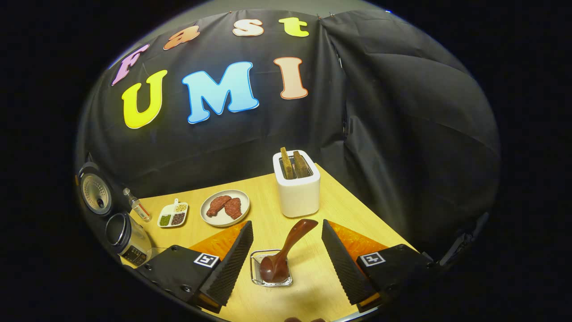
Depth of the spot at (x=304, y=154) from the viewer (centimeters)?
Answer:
48.6
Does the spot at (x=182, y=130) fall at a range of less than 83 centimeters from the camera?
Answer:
yes
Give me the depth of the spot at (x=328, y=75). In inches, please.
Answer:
27.2
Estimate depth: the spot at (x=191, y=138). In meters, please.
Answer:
0.569
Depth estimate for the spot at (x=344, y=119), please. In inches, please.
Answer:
31.4
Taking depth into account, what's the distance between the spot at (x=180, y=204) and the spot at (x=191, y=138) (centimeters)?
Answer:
35.0
